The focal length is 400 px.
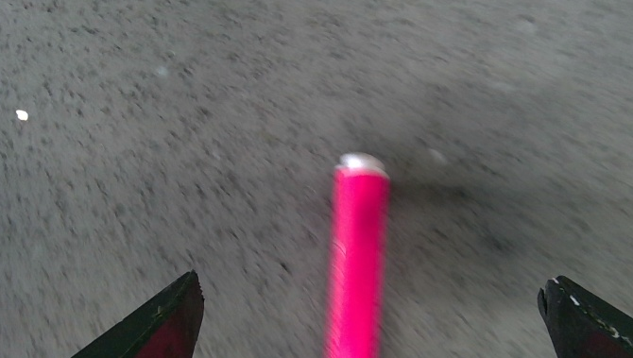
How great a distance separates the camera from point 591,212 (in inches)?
4.83

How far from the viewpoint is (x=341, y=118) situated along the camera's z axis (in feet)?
0.447

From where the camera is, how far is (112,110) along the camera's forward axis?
5.72 inches

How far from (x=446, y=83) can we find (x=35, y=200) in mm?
150

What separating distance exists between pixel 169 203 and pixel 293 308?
0.056 meters

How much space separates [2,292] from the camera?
5.55 inches

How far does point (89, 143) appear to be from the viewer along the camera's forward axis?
14.5 centimetres

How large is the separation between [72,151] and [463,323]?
14.7cm

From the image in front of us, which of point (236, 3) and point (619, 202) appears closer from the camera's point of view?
point (619, 202)

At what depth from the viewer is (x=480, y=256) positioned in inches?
4.94

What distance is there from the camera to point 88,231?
0.140 meters

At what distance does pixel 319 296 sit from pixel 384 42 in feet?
0.295

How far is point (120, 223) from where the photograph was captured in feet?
0.457

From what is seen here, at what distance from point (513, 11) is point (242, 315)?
0.140 meters

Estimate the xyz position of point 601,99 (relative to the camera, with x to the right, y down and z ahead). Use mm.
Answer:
(97, -27, 128)

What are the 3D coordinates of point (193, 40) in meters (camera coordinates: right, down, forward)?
(-0.044, -0.049, 0.146)

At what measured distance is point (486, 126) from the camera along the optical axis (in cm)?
13.1

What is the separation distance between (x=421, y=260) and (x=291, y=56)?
83 mm

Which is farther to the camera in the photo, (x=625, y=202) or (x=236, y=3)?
(x=236, y=3)

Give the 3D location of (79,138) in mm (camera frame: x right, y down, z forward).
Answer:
(-84, -14, 145)
